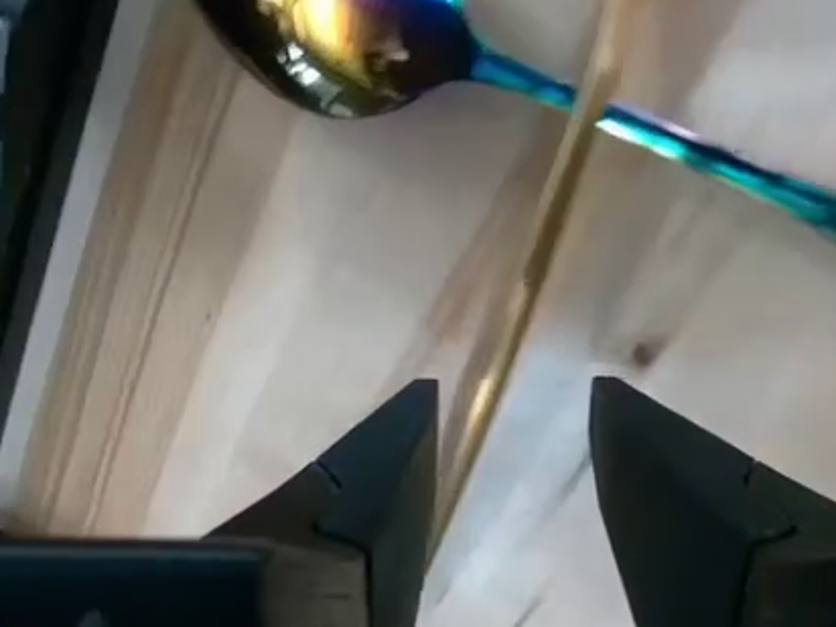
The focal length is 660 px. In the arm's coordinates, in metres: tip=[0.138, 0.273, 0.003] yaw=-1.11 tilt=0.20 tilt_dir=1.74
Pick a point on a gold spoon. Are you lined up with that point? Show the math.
Gold spoon: pixel (565, 169)
Where the gripper would land: (529, 385)
Gap right in the picture ≈ 0.006 m
Gap up in the picture ≈ 0.038 m
Picture right, in the arm's axes = (cos(yaw), sin(yaw)) = (cos(-1.11), sin(-1.11)) = (0.445, -0.896)
Picture up, in the arm's axes = (-sin(yaw), cos(yaw)) = (0.896, 0.445)
Move = gap right · picture right + gap up · picture up = 0.006 · (0.445, -0.896) + 0.038 · (0.896, 0.445) = (0.037, 0.012) m
Goal = tip + move = (0.138, 0.273) + (0.037, 0.012) = (0.175, 0.285) m
Distance to move = √(0.037² + 0.012²) = 0.039 m
Lined up (within 0.02 m)? 0.039 ≥ 0.02, so no
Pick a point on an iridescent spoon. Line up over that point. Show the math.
Iridescent spoon: pixel (360, 17)
Where the gripper would land: (529, 385)
Gap right in the picture ≈ -0.023 m
Gap up in the picture ≈ 0.061 m
Picture right, in the arm's axes = (cos(yaw), sin(yaw)) = (cos(-1.11), sin(-1.11)) = (0.445, -0.896)
Picture up, in the arm's axes = (-sin(yaw), cos(yaw)) = (0.896, 0.445)
Move = gap right · picture right + gap up · picture up = -0.023 · (0.445, -0.896) + 0.061 · (0.896, 0.445) = (0.044, 0.048) m
Goal = tip + move = (0.138, 0.273) + (0.044, 0.048) = (0.182, 0.321) m
Distance to move = √(0.044² + 0.048²) = 0.065 m
Already lined up (within 0.02 m)? 0.065 ≥ 0.02, so no
